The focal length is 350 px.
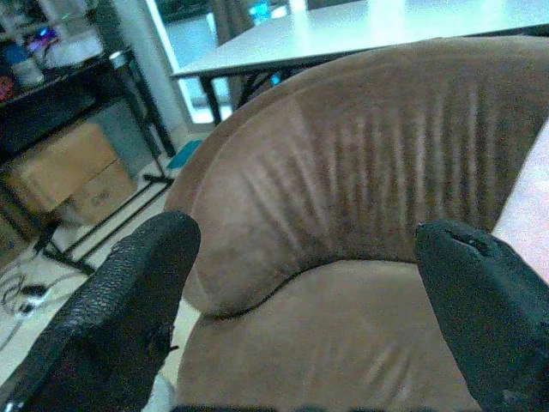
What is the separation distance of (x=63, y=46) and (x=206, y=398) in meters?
1.582

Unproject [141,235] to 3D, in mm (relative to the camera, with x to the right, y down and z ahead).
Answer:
(-31, 7, 78)

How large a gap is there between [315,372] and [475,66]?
51.4 cm

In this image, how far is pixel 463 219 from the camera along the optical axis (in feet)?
1.843

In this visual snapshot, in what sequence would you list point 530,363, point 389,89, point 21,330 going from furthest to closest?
point 21,330
point 389,89
point 530,363

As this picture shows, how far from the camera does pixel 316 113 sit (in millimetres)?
612

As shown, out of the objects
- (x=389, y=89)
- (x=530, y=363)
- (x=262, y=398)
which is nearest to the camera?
(x=530, y=363)

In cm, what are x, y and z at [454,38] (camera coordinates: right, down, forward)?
(29.3, -27.9, 57.7)

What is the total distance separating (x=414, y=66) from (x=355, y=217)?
0.888 ft

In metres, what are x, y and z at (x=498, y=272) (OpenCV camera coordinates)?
(0.045, 0.014, 0.070)

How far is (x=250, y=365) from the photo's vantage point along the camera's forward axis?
539 millimetres

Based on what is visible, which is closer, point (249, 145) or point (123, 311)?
point (123, 311)

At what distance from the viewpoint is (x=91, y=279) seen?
66 millimetres

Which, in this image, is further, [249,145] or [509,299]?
[249,145]

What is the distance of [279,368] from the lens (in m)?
0.520

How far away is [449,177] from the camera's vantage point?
1.819ft

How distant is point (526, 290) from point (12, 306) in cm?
174.2

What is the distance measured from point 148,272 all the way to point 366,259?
0.650 meters

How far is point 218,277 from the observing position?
0.586 meters

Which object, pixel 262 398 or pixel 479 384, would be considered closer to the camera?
pixel 479 384

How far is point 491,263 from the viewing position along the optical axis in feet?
0.239

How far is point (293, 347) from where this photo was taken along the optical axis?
546 millimetres
